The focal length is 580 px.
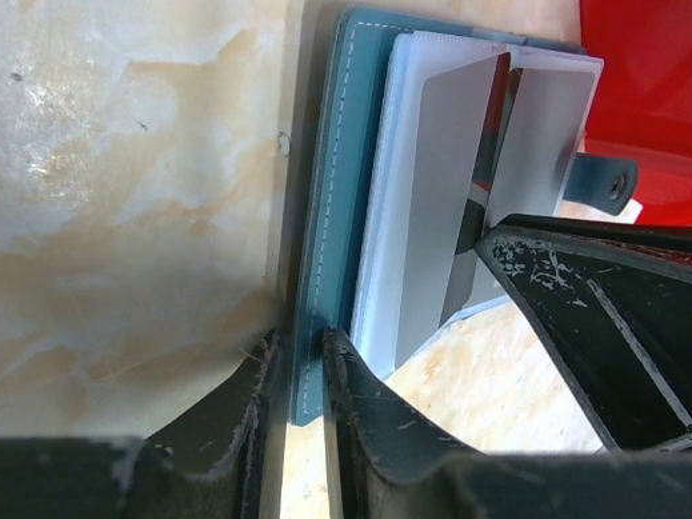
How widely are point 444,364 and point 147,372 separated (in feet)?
0.477

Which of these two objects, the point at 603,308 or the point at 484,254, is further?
the point at 484,254

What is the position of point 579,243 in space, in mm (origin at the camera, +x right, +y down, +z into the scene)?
(67, -5, 171)

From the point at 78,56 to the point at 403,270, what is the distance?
3.85 inches

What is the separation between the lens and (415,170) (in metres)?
0.147

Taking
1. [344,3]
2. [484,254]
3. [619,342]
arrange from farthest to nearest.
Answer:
1. [484,254]
2. [619,342]
3. [344,3]

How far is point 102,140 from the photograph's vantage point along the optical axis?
97mm

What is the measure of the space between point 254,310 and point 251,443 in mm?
65

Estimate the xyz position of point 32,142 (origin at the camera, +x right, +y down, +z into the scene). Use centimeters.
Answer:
(-5.0, -1.9, 8.8)

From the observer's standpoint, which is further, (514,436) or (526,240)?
(514,436)

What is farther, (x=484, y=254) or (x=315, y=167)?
(x=484, y=254)

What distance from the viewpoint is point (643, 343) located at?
16.7 centimetres

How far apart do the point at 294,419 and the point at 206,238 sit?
0.194ft

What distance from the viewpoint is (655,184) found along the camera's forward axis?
0.250 m

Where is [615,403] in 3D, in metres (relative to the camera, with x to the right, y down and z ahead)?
(0.080, 0.043, 0.178)

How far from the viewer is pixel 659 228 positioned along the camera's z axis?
0.182 metres

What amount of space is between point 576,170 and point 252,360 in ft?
0.544

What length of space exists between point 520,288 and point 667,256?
0.139ft

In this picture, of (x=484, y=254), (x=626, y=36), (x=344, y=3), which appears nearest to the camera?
(x=344, y=3)

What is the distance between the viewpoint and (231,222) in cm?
12.6

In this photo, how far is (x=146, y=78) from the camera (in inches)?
3.93

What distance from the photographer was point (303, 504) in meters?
0.191

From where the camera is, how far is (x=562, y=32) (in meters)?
0.218
